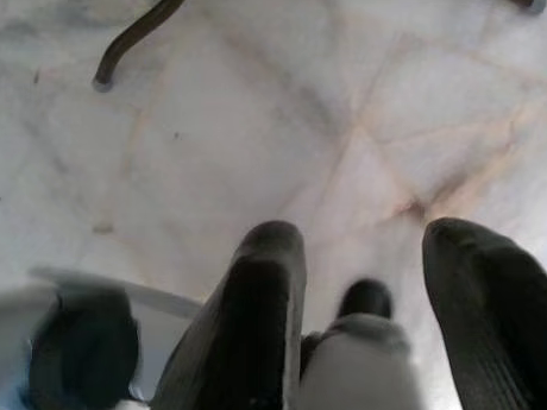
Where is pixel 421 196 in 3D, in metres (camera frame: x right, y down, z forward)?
(0.198, -0.011, 0.629)

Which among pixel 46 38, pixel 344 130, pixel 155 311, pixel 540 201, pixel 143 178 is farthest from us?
pixel 46 38

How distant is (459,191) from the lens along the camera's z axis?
0.616m

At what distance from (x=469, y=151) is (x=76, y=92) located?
24.98 inches

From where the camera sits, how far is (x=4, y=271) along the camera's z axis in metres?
0.833

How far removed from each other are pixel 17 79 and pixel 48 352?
718 mm

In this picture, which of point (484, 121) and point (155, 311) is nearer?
point (155, 311)

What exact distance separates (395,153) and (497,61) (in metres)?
0.182

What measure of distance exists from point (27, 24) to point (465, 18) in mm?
737

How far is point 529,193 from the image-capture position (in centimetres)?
59.2

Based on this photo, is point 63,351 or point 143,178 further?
point 143,178

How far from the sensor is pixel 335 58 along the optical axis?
2.244 ft

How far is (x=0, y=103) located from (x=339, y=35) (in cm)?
60.5

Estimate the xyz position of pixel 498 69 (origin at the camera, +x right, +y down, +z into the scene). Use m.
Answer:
(0.300, -0.181, 0.618)

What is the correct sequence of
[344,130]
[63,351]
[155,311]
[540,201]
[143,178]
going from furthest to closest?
[143,178] → [344,130] → [540,201] → [155,311] → [63,351]

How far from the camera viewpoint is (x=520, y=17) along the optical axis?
0.617 meters

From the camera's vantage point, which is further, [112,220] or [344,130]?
[112,220]

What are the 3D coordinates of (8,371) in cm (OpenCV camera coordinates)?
(-15.3, 9.7, 29.3)

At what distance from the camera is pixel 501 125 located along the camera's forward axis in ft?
2.001

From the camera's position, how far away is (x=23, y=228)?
0.830 m

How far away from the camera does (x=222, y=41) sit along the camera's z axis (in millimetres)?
744

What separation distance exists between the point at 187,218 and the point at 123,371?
0.402 m

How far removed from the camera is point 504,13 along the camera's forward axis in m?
0.622
